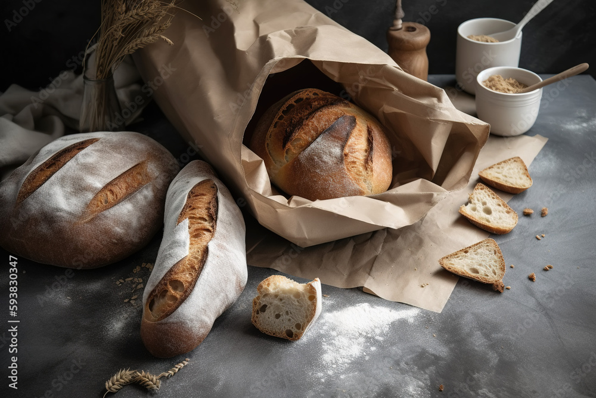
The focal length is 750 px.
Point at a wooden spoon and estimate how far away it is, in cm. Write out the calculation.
Location: (556, 77)
Endpoints: (517, 93), (589, 65)
Size in pixels = sqrt((589 - 517)^2 + (93 - 65)^2) = 77 px
True size: about 10.9 cm
Depth = focal length * true size / size in pixels = 750 * 10.9 / 77 = 106.2 cm
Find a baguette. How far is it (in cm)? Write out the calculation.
Location: (194, 262)
Endpoints: (173, 355), (214, 173)
Size in pixels = sqrt((214 - 173)^2 + (355 - 173)^2) = 187 px
True size: about 21.5 cm
Depth = focal length * true size / size in pixels = 750 * 21.5 / 187 = 86.2 cm
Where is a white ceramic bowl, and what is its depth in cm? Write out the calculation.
Location: (483, 51)
Endpoints: (455, 77), (512, 22)
Size in pixels = sqrt((512 - 455)^2 + (77 - 22)^2) = 79 px
True size: about 12.9 cm
Depth = focal length * true size / size in pixels = 750 * 12.9 / 79 = 122.5 cm
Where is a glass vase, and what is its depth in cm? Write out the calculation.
Location: (100, 106)
Endpoints: (97, 80), (103, 130)
Size in pixels = sqrt((103 - 97)^2 + (130 - 80)^2) = 50 px
True size: about 7.3 cm
Depth = focal length * true size / size in pixels = 750 * 7.3 / 50 = 109.5 cm
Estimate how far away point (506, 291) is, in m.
0.903
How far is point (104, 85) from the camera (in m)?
1.062
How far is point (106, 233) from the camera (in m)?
0.926
